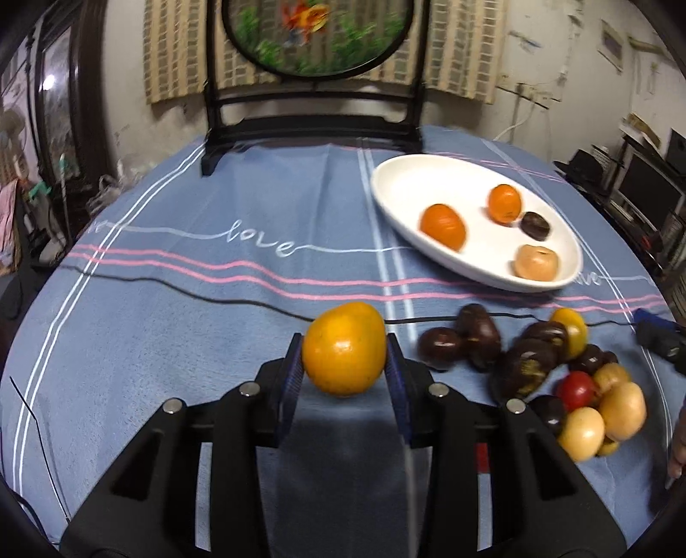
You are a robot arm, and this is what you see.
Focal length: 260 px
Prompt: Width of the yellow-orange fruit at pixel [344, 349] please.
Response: Around 0.04 m across.

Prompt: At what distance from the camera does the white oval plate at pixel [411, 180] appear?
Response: Close to 0.31 m.

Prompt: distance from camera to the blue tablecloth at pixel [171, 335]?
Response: It's roughly 0.15 m from the lens.

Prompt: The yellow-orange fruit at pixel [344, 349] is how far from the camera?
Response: Somewhere near 0.10 m.

